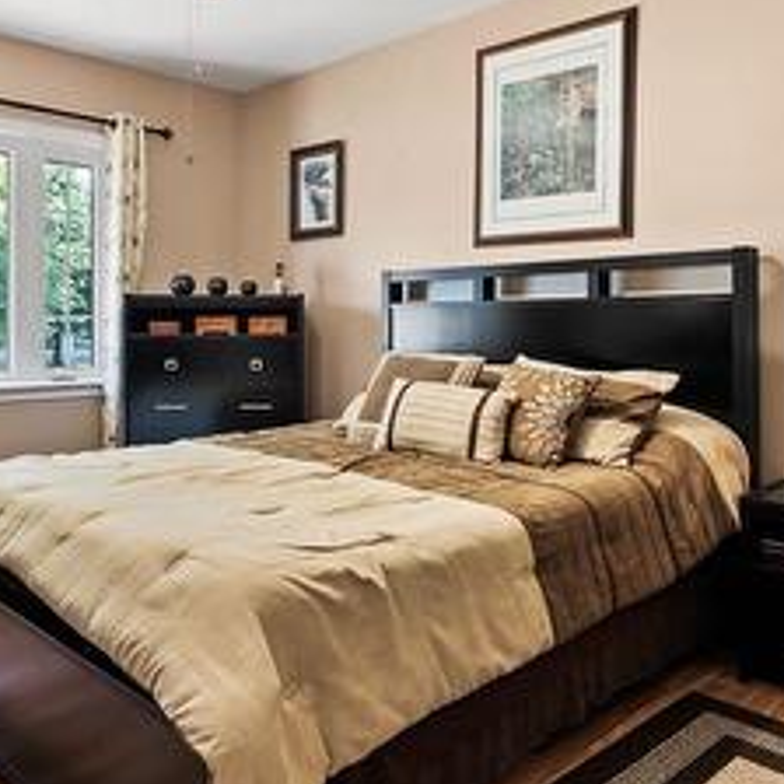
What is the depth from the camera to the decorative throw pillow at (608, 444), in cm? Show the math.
Opposite edges: (572, 432), (642, 445)
Actual size across the line of sight ≈ 24.0 cm
Size in the image = sqrt((642 - 572)^2 + (445 - 432)^2) = 71 px
Focal length ≈ 840 px
Depth = focal length * actual size / size in the image = 840 * 24.0 / 71 = 283.9 cm
